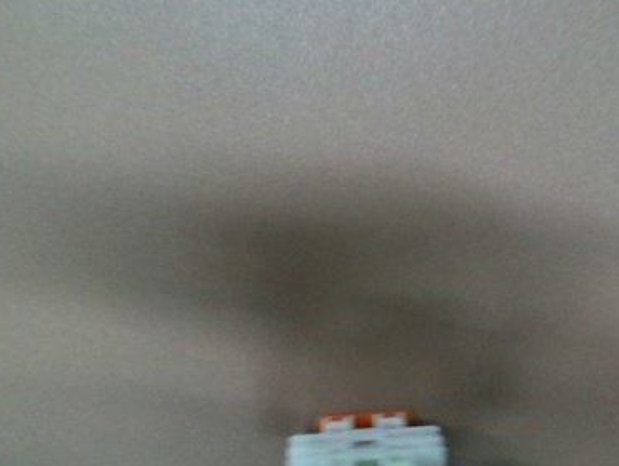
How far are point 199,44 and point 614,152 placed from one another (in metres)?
0.096

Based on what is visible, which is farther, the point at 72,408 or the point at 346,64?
the point at 72,408

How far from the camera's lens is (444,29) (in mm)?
140

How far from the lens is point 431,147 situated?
146mm

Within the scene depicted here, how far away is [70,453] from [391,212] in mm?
101

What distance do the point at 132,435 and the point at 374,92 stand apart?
0.103 metres

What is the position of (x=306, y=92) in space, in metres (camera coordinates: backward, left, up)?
(-0.144, 0.000, 0.030)

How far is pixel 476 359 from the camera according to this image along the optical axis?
0.519 ft

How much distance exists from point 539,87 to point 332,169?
50 mm

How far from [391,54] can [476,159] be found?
0.030 meters

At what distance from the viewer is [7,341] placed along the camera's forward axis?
6.33 inches

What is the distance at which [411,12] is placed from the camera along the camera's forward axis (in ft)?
0.458

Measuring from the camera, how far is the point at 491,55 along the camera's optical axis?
0.141 metres

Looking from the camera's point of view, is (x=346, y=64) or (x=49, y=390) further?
(x=49, y=390)

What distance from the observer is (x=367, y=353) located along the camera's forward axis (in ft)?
0.521

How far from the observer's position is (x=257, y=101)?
5.72 inches

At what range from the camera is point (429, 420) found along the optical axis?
163 mm

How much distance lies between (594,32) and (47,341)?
0.474 ft

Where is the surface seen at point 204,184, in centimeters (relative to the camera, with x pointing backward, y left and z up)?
(-15.0, 2.3, 1.1)

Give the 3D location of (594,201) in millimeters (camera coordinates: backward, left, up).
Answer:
(-148, -68, 8)
